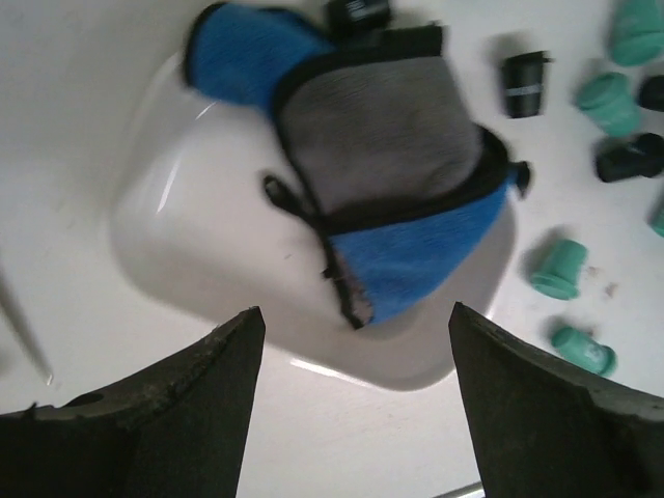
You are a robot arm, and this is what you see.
- Order the table at column 342, row 447 and the storage basket at column 156, row 208 by distance to the camera: which is closest? Answer in a sentence.
- That's the storage basket.
- What is the true length of the coffee capsule at column 560, row 270, not its size in pixels? Answer in a sentence.
- It's 4.8 centimetres long.
- The coffee capsule at column 560, row 270 is how far from the camera? Tell me briefly.
- Close to 31.4 centimetres.
